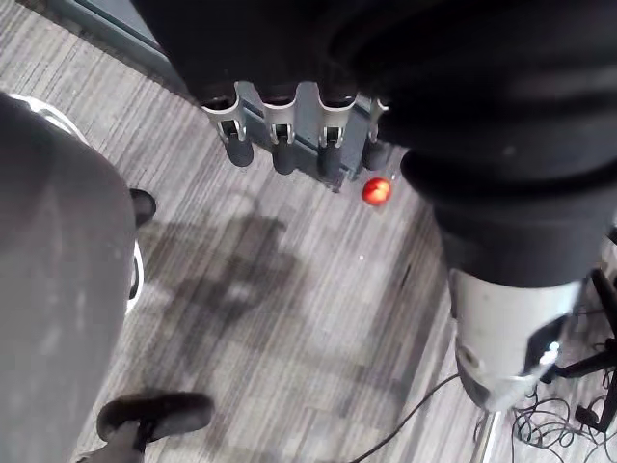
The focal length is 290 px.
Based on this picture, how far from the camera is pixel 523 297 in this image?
82mm

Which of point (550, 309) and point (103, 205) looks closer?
point (550, 309)

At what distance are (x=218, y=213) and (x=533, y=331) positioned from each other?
0.56 meters

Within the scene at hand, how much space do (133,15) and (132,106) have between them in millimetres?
140

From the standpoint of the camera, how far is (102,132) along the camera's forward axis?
506 millimetres

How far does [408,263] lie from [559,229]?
0.68m

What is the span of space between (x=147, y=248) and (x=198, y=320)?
165 millimetres

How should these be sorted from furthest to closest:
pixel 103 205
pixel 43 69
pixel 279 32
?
pixel 43 69 → pixel 103 205 → pixel 279 32

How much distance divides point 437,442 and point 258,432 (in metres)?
0.47

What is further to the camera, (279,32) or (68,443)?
(68,443)

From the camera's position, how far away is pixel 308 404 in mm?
644

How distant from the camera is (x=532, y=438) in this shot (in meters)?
0.86

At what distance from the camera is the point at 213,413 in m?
0.58

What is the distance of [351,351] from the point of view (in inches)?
26.51

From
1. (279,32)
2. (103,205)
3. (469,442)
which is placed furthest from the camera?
(469,442)

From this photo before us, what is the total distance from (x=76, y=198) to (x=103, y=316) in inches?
2.03

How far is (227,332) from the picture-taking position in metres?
0.59

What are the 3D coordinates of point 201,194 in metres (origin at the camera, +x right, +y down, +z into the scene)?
(-0.224, -0.088, 0.565)

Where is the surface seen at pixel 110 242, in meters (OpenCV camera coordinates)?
(-0.094, 0.001, 0.133)

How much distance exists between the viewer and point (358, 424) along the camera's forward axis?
683mm

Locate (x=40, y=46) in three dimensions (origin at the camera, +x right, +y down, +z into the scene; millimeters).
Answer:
(-457, -317, 473)

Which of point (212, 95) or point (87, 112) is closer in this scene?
point (212, 95)

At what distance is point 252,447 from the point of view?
610 mm
